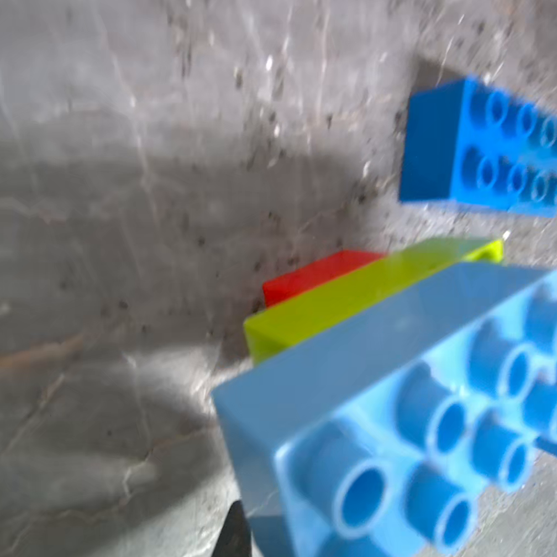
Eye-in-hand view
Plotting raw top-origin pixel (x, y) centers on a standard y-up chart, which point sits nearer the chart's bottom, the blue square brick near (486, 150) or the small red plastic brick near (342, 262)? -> the blue square brick
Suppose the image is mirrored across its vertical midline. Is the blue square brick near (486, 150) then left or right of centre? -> left
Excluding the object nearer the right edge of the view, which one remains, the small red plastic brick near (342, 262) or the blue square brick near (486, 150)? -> the small red plastic brick
